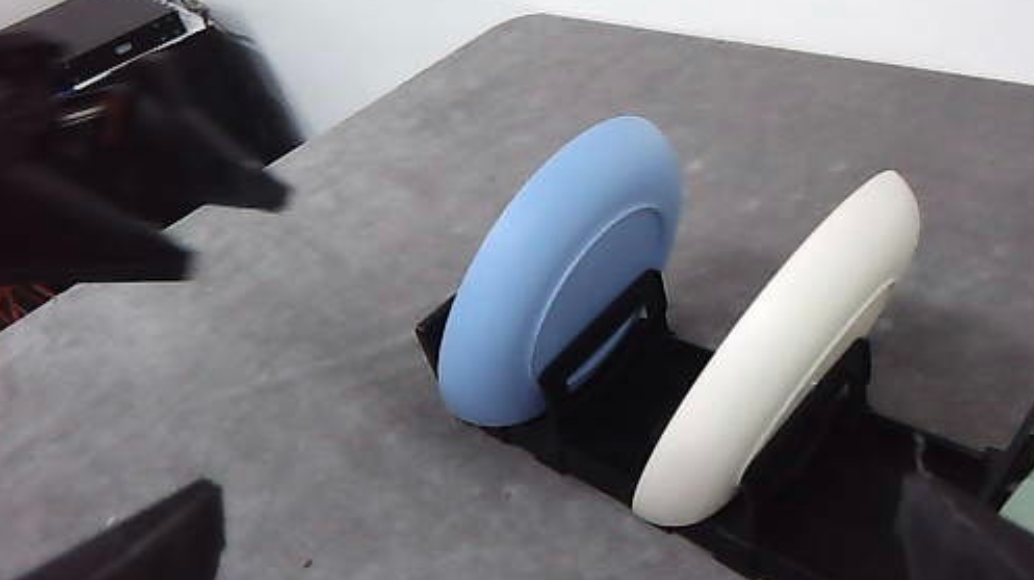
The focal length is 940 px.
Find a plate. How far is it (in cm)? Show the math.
Location: (593, 221)
Endpoints: (445, 400), (666, 141)
Apparent size = sqrt((666 - 445)^2 + (400 - 141)^2) = 340 px
Actual size ≈ 18.8 cm
Distance = focal length * actual size / apparent size = 940 * 18.8 / 340 = 52.0 cm
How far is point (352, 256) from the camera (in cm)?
81.2
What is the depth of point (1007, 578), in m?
0.093
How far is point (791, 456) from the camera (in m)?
0.472
